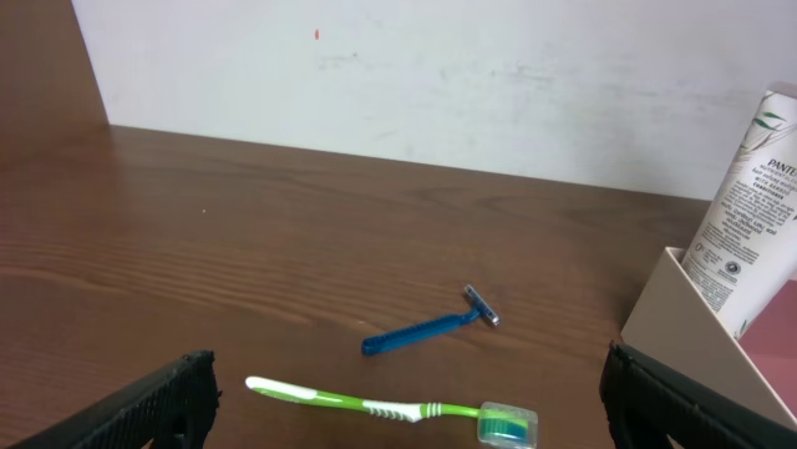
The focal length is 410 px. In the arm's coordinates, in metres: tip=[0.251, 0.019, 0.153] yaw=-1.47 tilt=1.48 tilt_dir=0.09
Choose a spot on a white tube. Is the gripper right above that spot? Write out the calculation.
White tube: pixel (740, 260)
Going straight down, the gripper lands: below the picture
Error right in the picture: about 0.213 m
Error up in the picture: about 0.132 m
Picture right, in the arm's axes = (cos(yaw), sin(yaw)) = (cos(-1.47), sin(-1.47)) = (0.101, -0.995)
Picture up, in the arm's axes = (-sin(yaw), cos(yaw)) = (0.995, 0.101)
Move = error right * picture right + error up * picture up = 0.213 * (0.101, -0.995) + 0.132 * (0.995, 0.101) = (0.153, -0.199) m
Goal = tip + move = (0.251, 0.019) + (0.153, -0.199) = (0.404, -0.180) m
Length of the move = sqrt(0.153^2 + (-0.199)^2) = 0.251 m
Lined up (within 0.02 m)? 0.251 >= 0.02, so no
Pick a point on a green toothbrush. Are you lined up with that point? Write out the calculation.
Green toothbrush: pixel (507, 423)
Going straight down, the gripper lands: below the picture
Error right in the picture: about 0.085 m
Error up in the picture: about 0.087 m
Picture right, in the arm's axes = (cos(yaw), sin(yaw)) = (cos(-1.47), sin(-1.47)) = (0.101, -0.995)
Picture up, in the arm's axes = (-sin(yaw), cos(yaw)) = (0.995, 0.101)
Move = error right * picture right + error up * picture up = 0.085 * (0.101, -0.995) + 0.087 * (0.995, 0.101) = (0.095, -0.076) m
Goal = tip + move = (0.251, 0.019) + (0.095, -0.076) = (0.346, -0.057) m
Length of the move = sqrt(0.095^2 + (-0.076)^2) = 0.122 m
Lined up (within 0.02 m)? 0.122 >= 0.02, so no
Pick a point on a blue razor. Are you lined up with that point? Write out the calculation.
Blue razor: pixel (396, 338)
Going straight down, the gripper lands: below the picture
Error right in the picture: about 0.016 m
Error up in the picture: about 0.156 m
Picture right, in the arm's axes = (cos(yaw), sin(yaw)) = (cos(-1.47), sin(-1.47)) = (0.101, -0.995)
Picture up, in the arm's axes = (-sin(yaw), cos(yaw)) = (0.995, 0.101)
Move = error right * picture right + error up * picture up = 0.016 * (0.101, -0.995) + 0.156 * (0.995, 0.101) = (0.157, 0.000) m
Goal = tip + move = (0.251, 0.019) + (0.157, 0.000) = (0.408, 0.019) m
Length of the move = sqrt(0.157^2 + 0.000^2) = 0.157 m
Lined up (within 0.02 m)? 0.157 >= 0.02, so no
